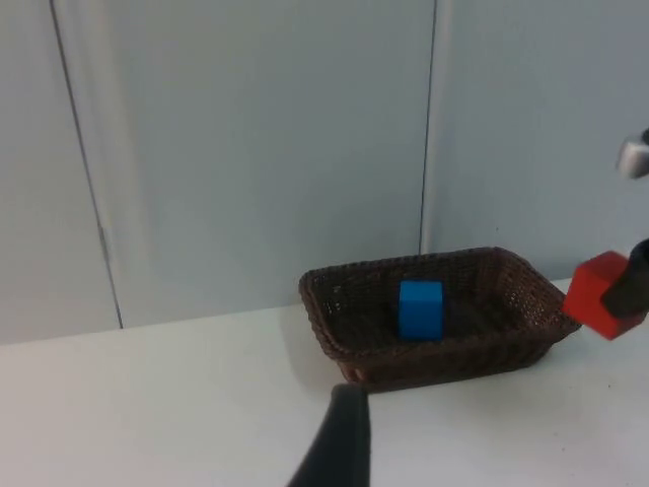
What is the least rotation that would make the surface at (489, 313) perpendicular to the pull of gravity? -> 2°.
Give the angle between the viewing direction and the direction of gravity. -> 63°.
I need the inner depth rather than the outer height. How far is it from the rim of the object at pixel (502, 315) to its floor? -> 2 inches.
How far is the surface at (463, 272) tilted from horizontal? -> 76°.
